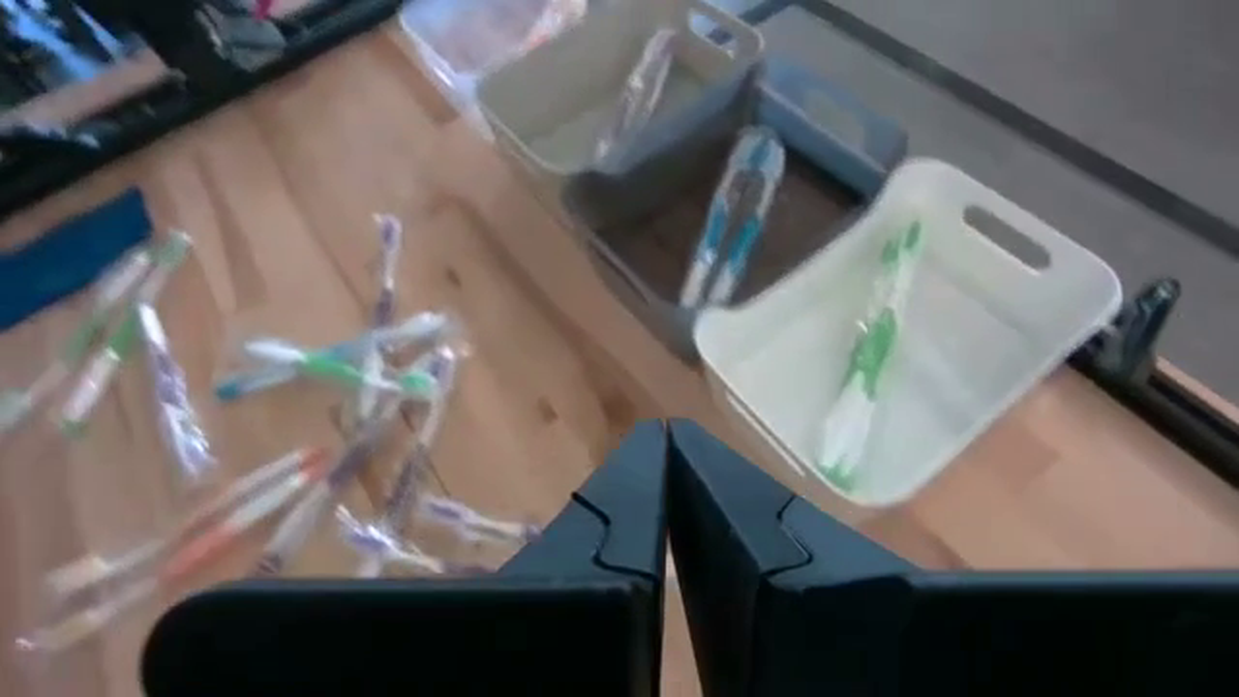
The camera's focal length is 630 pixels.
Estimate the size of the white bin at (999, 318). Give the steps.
Actual size ~ 20.3 cm
Opposite edges: (760, 449), (1025, 211)
Size in the image = sqrt((1025 - 760)**2 + (449 - 211)**2) = 356 px
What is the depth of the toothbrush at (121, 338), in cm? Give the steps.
Actual size ~ 18.6 cm
Opposite edges: (64, 432), (184, 235)
Size in the image = sqrt((184 - 64)**2 + (432 - 235)**2) = 231 px
Distance from the camera = focal length * actual size / size in the image = 630 * 18.6 / 231 = 50.7 cm
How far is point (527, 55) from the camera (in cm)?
48.6
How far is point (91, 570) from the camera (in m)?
0.412
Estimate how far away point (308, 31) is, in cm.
67.0
